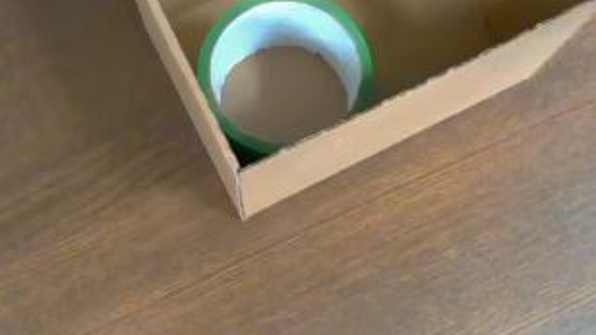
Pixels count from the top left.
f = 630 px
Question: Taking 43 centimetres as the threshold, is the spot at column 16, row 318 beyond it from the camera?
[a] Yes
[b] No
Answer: b

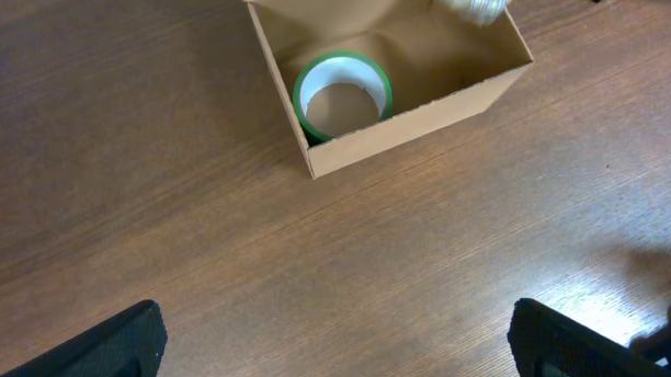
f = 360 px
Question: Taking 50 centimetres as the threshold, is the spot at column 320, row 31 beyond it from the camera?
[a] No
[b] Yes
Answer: a

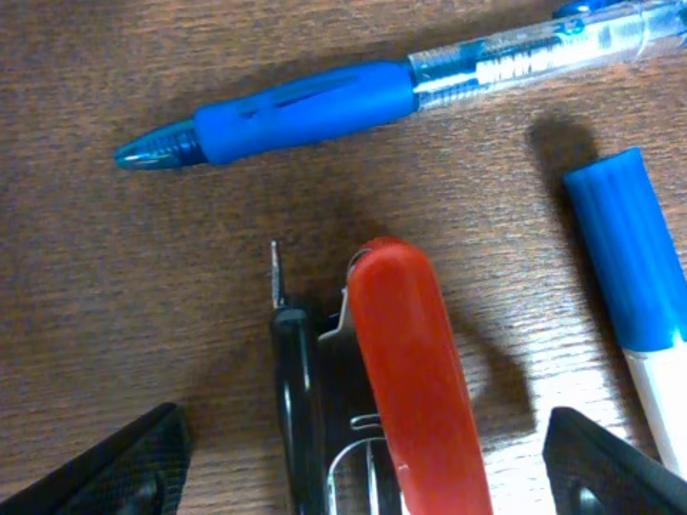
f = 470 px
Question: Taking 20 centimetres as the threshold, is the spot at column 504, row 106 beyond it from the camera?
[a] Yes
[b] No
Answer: b

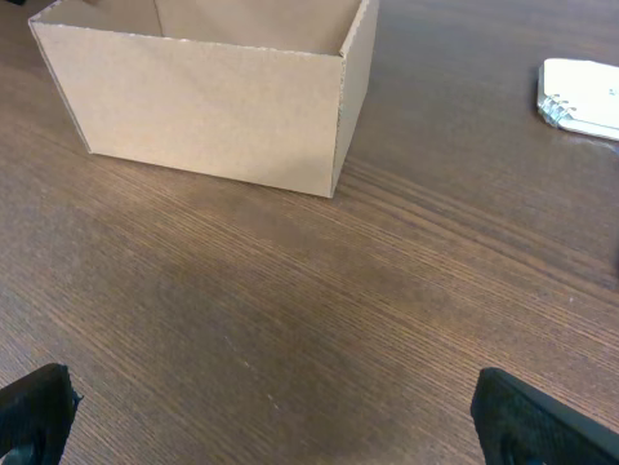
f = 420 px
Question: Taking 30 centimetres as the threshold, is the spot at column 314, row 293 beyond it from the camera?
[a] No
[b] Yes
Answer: a

